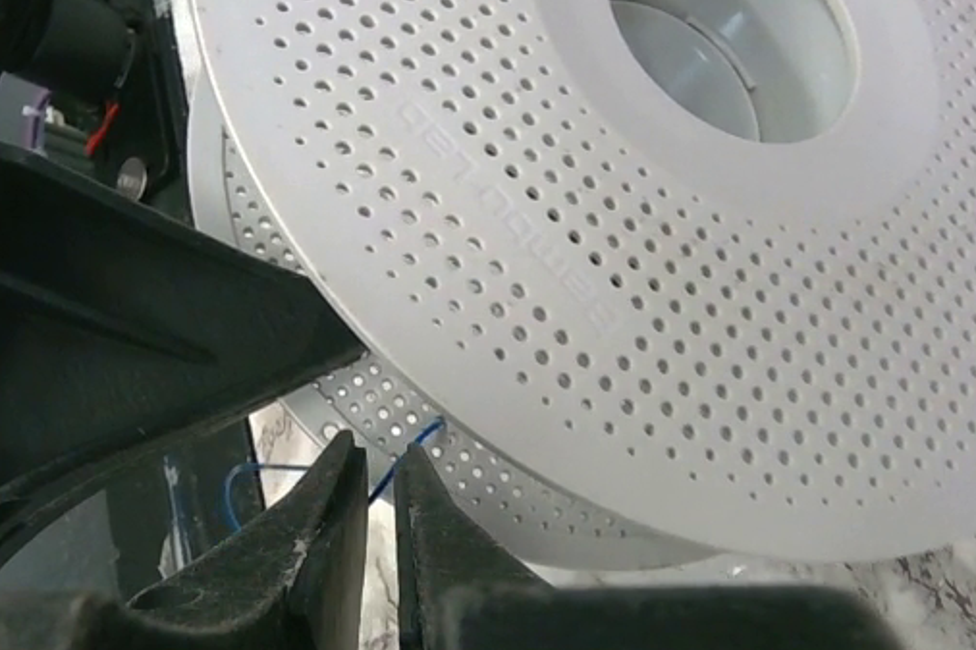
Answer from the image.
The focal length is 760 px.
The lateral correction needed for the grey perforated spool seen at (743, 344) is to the right.
